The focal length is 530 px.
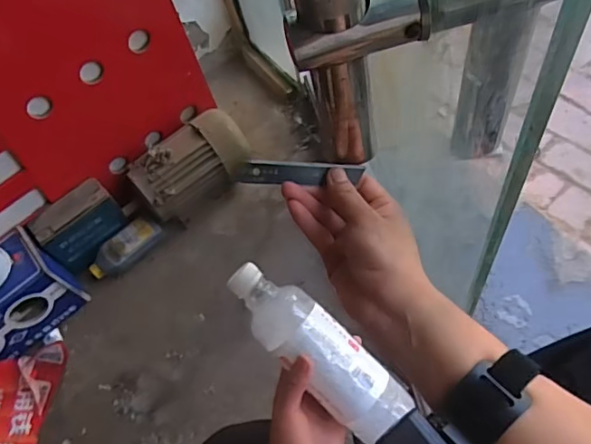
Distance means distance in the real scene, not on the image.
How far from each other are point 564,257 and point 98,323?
1.069 meters

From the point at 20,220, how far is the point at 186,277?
1.284ft

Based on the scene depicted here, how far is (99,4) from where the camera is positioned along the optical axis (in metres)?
1.008

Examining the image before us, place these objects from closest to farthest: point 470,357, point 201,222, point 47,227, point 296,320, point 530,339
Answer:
point 470,357 → point 296,320 → point 530,339 → point 47,227 → point 201,222

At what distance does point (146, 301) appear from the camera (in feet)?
4.154

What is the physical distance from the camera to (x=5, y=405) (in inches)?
46.01

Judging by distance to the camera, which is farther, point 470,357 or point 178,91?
point 178,91

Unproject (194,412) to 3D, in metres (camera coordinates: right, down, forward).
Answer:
(-0.213, 0.401, 1.113)

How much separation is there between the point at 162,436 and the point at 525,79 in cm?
140.9

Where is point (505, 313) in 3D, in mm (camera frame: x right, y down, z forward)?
(438, 191, 1095)

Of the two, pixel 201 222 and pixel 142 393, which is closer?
pixel 142 393

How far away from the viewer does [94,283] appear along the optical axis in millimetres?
1288

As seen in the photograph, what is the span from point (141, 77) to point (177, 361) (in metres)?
0.632

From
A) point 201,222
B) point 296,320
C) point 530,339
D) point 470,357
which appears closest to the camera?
point 470,357

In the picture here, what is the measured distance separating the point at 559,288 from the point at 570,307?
4.4cm

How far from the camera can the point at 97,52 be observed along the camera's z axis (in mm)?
1061

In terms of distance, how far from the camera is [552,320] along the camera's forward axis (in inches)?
43.39

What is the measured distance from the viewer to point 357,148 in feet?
1.377

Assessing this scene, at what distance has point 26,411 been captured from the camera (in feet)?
3.813

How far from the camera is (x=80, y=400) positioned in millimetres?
1147

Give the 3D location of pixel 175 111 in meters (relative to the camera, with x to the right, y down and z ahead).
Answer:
(-0.295, -0.272, 1.295)

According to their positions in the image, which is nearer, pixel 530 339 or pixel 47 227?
pixel 530 339

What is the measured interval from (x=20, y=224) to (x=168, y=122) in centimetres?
41.1
